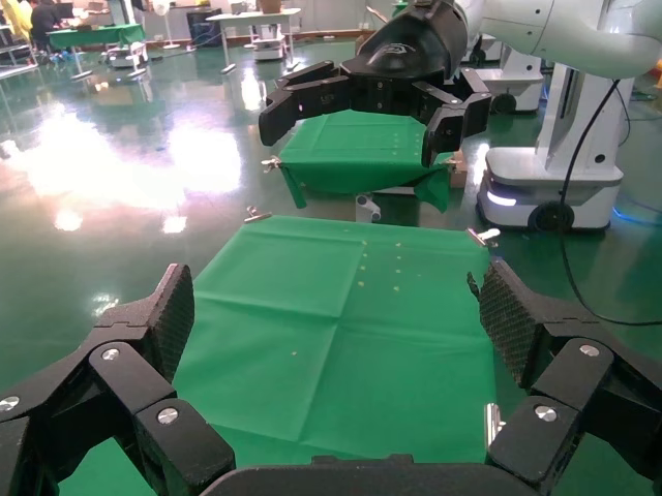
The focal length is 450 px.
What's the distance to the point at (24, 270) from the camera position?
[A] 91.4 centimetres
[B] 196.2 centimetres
B
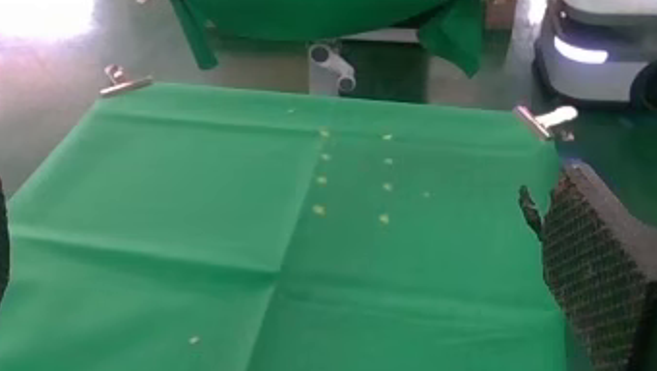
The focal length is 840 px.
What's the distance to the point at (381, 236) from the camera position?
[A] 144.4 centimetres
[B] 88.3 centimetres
B
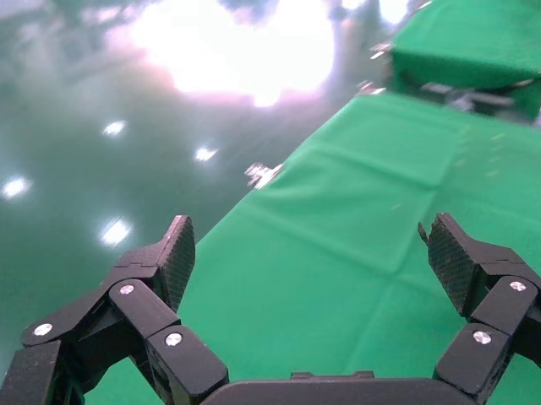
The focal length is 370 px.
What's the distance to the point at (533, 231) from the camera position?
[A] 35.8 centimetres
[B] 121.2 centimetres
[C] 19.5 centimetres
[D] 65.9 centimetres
D
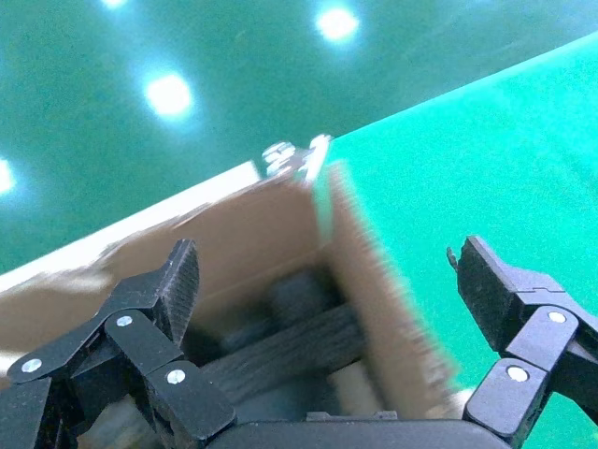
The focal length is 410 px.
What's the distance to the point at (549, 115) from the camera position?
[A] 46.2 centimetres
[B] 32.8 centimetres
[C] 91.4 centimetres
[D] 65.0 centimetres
A
